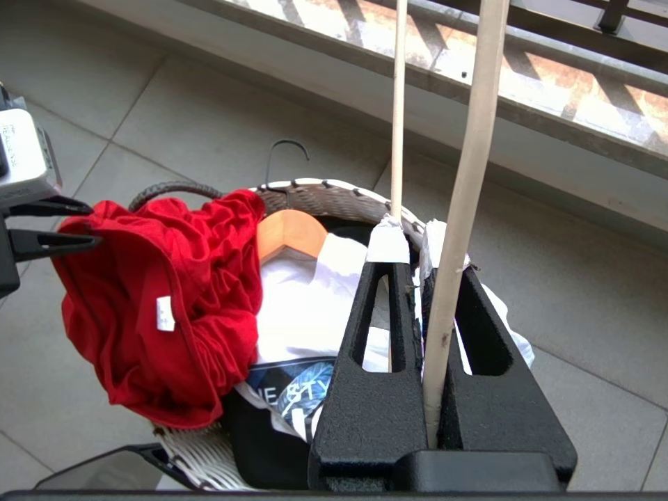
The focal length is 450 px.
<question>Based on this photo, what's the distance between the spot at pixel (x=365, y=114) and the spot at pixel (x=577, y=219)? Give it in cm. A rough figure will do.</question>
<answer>41 centimeters</answer>
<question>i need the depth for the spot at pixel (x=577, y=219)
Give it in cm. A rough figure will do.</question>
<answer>73 centimeters</answer>
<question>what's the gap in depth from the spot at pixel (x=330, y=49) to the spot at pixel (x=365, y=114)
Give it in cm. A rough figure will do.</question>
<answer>15 centimeters</answer>
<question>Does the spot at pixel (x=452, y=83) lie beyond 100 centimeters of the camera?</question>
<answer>Nope</answer>
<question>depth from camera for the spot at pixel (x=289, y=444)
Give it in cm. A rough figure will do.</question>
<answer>46 centimeters</answer>
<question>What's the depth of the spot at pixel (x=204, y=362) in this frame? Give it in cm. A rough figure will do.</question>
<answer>41 centimeters</answer>
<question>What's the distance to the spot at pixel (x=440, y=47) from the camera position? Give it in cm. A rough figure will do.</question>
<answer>57 centimeters</answer>
